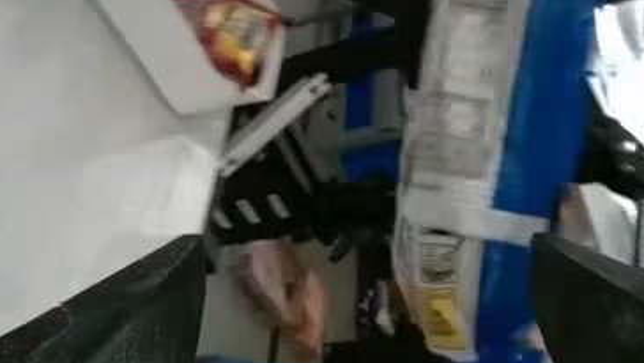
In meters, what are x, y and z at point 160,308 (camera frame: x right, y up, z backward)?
(-0.024, -0.018, -0.083)

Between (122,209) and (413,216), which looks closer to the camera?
(413,216)

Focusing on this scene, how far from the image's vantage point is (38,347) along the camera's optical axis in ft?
0.208

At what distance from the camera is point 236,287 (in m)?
2.236

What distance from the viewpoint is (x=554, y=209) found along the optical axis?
117mm

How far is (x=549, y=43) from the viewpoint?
11.9cm

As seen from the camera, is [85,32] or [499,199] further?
[85,32]

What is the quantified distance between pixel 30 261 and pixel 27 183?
0.150ft

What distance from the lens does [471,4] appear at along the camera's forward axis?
0.408 feet

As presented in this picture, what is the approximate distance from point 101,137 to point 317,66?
0.276 meters

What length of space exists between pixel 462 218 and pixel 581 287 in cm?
3.8

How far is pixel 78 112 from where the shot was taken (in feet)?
1.266

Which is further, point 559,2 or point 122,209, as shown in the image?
point 122,209

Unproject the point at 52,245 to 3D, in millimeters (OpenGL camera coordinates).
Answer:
(-162, -38, -342)

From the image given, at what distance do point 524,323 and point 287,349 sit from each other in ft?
8.258

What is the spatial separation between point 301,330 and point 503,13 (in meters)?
2.508

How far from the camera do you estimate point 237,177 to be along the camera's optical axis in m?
0.726

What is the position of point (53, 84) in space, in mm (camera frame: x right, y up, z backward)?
(-176, 64, -369)

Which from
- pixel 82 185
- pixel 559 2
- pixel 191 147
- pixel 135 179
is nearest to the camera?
pixel 559 2

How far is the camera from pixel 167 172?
476 millimetres

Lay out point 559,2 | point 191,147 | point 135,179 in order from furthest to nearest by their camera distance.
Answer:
1. point 191,147
2. point 135,179
3. point 559,2

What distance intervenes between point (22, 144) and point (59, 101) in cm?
4.8

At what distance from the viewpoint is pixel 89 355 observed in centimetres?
6.3
